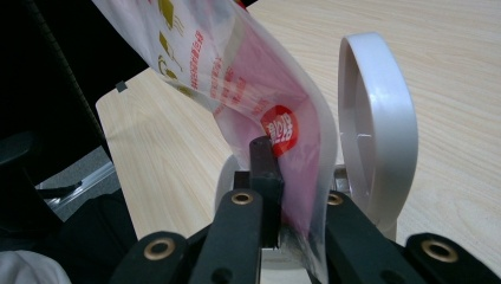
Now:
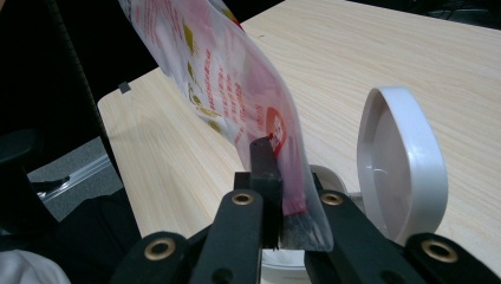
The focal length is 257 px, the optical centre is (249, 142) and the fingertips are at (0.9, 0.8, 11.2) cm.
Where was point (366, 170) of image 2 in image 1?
[350, 139]
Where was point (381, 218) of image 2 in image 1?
[364, 186]
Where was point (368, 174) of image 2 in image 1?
[352, 143]
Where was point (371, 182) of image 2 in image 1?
[355, 151]
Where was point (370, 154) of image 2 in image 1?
[353, 121]
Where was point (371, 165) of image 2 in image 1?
[355, 132]
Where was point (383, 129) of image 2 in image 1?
[361, 89]
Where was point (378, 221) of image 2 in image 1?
[362, 190]
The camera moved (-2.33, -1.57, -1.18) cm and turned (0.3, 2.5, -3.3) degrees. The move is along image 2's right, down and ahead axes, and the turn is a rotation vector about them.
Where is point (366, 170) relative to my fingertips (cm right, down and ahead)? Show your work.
In image 1: (350, 139)
Lens distortion: small
Without the rotation = (350, 139) rotated by (-0.3, -2.5, 3.3) degrees = (337, 146)
Parallax in x = 337 - 366 = -29 px
Pixels from centre = 337 - 249 = 88 px
Depth = (focal length * move right - pixels from centre * move ahead) / parallax = (257 * (-2.33) - 88 * (-1.18)) / (-29) = (-598.81 - (-103.84)) / (-29) = -494.97 / (-29) = 17.1 cm
Right of the camera = (x - centre x) * depth / focal length = (366 - 249) * 17.1 / 257 = 7.8 cm
Down from the camera = (y - centre y) * depth / focal length = (170 - 142) * 17.1 / 257 = 1.9 cm
Offset = (right, down, depth) - fingertips = (7.8, 1.9, 17.1) - (0.9, 0.8, 11.2) = (6.9, 1.1, 5.9) cm
Would the fingertips close on that exact spot? no
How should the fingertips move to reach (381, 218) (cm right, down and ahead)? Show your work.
In image 1: (364, 186)
Lens distortion: small
Without the rotation = (364, 186) rotated by (-0.3, -2.5, 3.3) degrees = (348, 193)
Parallax in x = 348 - 381 = -33 px
Pixels from centre = 348 - 249 = 99 px
Depth = (focal length * move right - pixels from centre * move ahead) / parallax = (257 * (-2.33) - 99 * (-1.18)) / (-33) = (-598.81 - (-116.82)) / (-33) = -481.99 / (-33) = 14.6 cm
Right of the camera = (x - centre x) * depth / focal length = (381 - 249) * 14.6 / 257 = 7.5 cm
Down from the camera = (y - centre y) * depth / focal length = (218 - 142) * 14.6 / 257 = 4.3 cm
Offset = (right, down, depth) - fingertips = (7.5, 4.3, 14.6) - (0.9, 0.8, 11.2) = (6.6, 3.5, 3.4) cm
Would the fingertips close on that exact spot? no
